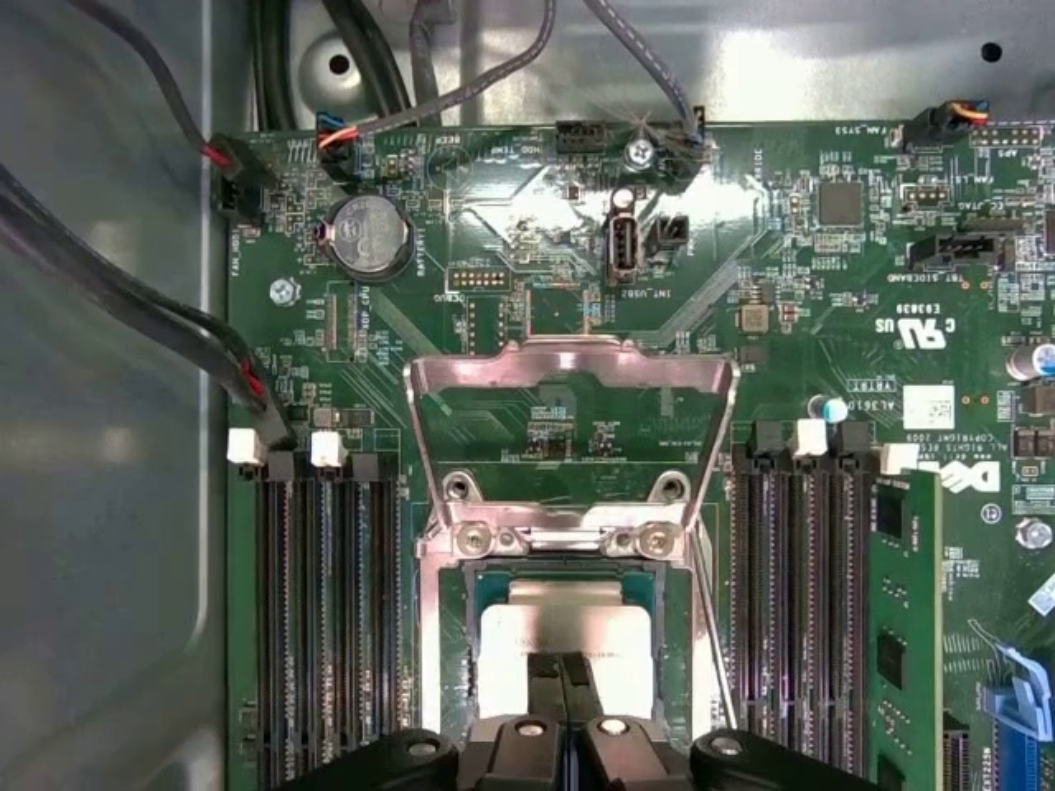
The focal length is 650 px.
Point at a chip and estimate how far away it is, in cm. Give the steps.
Pixel: (841, 198)
Edge pixels: (818, 203), (862, 203)
Apparent size = 862 - 818 = 44 px
Physical size ≈ 1.1 cm
Distance = focal length × physical size / apparent size = 650 × 1.1 / 44 = 16.3 cm
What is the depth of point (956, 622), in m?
0.17
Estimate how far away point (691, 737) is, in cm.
16.8
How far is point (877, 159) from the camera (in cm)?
16.9
